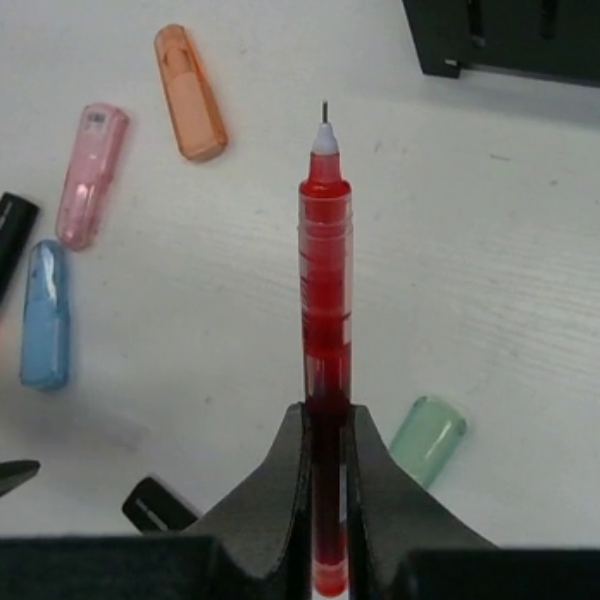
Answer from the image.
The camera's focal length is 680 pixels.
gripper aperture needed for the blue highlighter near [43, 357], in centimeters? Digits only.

2.5

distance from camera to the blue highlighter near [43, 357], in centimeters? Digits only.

37.4

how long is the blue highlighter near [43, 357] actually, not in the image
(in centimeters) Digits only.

8.7

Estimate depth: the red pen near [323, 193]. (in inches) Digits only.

4.5

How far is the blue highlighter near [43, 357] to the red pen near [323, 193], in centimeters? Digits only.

30.8

